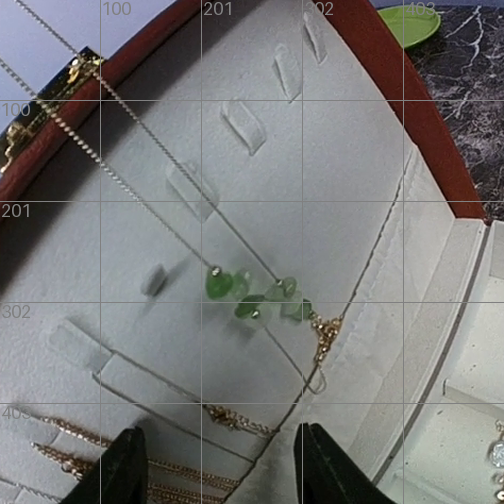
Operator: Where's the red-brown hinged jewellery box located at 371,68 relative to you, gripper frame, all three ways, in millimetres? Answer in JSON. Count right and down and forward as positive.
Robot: {"right_mm": 64, "down_mm": -104, "forward_mm": 90}
